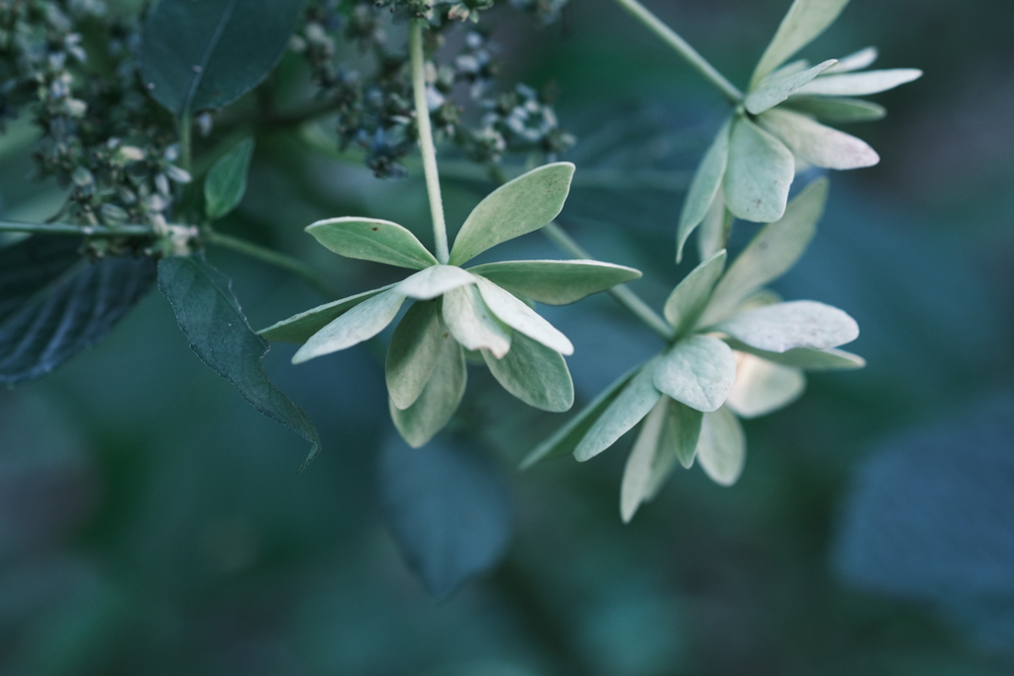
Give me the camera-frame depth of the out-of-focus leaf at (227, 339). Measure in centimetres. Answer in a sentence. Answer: The range from the camera to the out-of-focus leaf at (227, 339) is 12.2 centimetres.
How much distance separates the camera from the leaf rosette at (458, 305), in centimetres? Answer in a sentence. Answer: The distance from the camera to the leaf rosette at (458, 305) is 11.5 centimetres.
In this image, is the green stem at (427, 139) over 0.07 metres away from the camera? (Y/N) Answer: Y
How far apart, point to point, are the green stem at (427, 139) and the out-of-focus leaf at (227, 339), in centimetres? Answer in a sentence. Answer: From the green stem at (427, 139) to the out-of-focus leaf at (227, 339) it is 3.1 centimetres.
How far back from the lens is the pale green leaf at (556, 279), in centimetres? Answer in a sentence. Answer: The range from the camera to the pale green leaf at (556, 279) is 12.1 centimetres.
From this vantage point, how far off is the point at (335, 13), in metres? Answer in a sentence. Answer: Looking through the camera, the point at (335, 13) is about 0.155 metres away.
